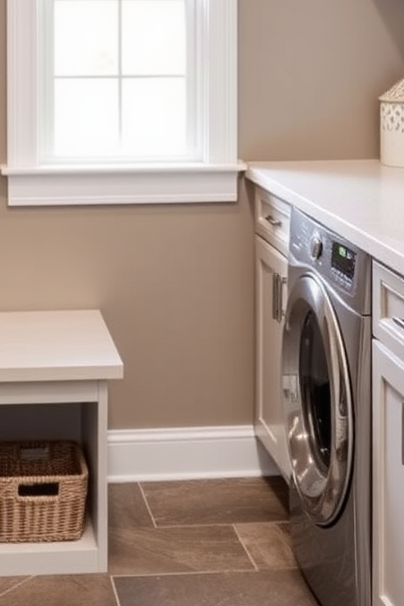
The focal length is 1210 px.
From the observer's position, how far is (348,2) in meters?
3.69

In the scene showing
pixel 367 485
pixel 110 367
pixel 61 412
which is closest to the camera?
pixel 367 485

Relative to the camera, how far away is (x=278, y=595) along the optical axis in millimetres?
3039

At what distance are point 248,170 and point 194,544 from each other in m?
1.10

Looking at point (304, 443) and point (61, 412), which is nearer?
point (304, 443)

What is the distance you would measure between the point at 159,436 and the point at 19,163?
3.12 feet

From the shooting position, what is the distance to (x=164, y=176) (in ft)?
11.9

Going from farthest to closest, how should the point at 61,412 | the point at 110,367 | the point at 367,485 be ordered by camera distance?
the point at 61,412
the point at 110,367
the point at 367,485

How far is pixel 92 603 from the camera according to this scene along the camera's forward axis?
3001mm

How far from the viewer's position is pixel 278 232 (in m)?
3.43

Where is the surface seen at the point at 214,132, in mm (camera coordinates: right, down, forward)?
(39, -518, 3667)

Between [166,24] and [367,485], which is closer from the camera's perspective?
[367,485]

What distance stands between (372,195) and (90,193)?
960mm

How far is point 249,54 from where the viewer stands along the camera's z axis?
3659 millimetres

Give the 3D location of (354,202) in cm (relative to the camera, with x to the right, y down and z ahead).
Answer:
(36, -24, 289)

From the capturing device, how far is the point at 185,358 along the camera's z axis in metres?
3.79

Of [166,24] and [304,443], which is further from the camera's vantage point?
[166,24]

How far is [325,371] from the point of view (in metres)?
2.88

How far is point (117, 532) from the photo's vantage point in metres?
3.42

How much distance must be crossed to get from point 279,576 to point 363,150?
1349mm

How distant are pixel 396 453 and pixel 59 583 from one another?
1.08 m

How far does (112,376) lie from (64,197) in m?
0.71

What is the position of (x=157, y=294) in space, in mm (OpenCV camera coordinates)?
(-136, -28, 3735)
